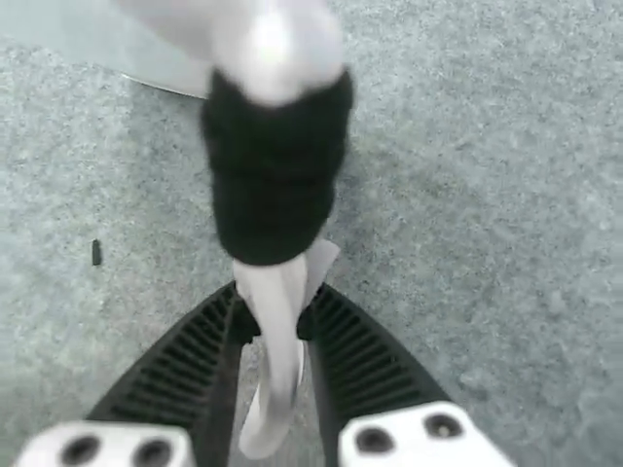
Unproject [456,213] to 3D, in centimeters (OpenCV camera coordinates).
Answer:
(6.7, -0.7, 19.9)

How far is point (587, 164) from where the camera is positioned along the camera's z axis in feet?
0.661

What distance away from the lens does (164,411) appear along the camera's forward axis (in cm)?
8.3

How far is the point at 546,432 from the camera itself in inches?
6.65

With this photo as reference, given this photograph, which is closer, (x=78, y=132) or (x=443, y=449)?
(x=443, y=449)

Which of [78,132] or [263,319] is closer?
[263,319]

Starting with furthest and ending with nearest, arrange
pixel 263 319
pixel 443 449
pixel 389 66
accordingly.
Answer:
pixel 389 66 → pixel 263 319 → pixel 443 449

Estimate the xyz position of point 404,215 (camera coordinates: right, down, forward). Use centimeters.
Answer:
(4.5, -0.6, 20.0)

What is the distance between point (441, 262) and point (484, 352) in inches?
1.58

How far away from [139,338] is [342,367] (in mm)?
120

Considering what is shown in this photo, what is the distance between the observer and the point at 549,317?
0.597 feet

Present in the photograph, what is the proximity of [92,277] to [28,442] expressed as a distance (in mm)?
69

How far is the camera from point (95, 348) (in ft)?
0.615

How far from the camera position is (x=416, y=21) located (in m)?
0.234

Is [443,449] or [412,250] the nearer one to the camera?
[443,449]

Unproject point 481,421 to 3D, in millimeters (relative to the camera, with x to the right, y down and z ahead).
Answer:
(68, 75, 172)

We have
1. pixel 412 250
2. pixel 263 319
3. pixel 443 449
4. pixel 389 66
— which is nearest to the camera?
pixel 443 449

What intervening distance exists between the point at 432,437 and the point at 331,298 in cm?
5.0

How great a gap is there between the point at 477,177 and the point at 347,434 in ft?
0.512

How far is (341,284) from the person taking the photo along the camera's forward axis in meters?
0.192

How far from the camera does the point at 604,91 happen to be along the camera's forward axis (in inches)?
8.39

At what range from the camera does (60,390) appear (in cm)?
18.3

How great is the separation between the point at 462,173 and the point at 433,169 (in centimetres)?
1.3
